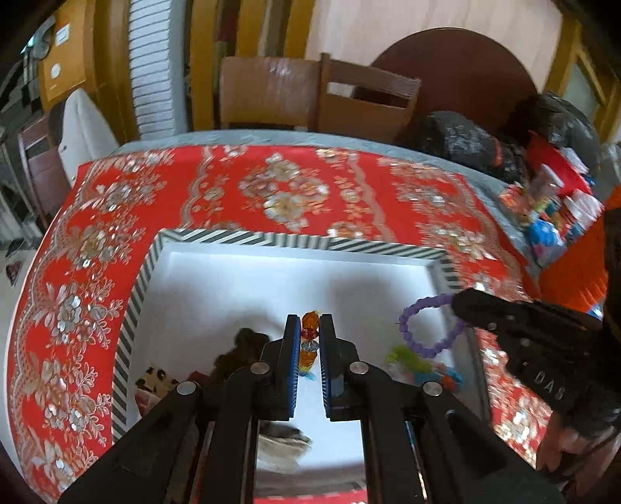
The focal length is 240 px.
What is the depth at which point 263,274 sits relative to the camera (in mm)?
240

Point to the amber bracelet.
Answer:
(308, 330)

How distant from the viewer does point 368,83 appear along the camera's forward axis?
2.113 feet

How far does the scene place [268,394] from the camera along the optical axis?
67mm

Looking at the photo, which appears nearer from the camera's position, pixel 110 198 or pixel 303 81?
pixel 110 198

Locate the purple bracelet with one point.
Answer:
[429, 327]

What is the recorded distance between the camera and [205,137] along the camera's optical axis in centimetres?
40.2

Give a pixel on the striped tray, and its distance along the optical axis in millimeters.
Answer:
(294, 243), 239 millimeters

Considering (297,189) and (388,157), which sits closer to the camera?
(297,189)

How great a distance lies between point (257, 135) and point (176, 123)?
0.673 m

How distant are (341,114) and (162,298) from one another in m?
0.784

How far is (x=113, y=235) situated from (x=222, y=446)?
1.055 ft

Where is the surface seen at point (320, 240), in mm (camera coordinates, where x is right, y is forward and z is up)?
(9, 238, 20)

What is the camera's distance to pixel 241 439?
0.044m

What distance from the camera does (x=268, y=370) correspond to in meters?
0.074

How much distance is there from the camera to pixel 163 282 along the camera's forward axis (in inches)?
8.38

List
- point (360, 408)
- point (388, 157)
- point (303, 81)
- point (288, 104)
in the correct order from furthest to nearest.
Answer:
point (288, 104) → point (303, 81) → point (388, 157) → point (360, 408)

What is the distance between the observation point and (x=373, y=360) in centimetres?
20.4

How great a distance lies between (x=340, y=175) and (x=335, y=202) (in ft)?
0.252

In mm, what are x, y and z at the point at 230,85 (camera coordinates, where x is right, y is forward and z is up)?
(-287, 648, 626)
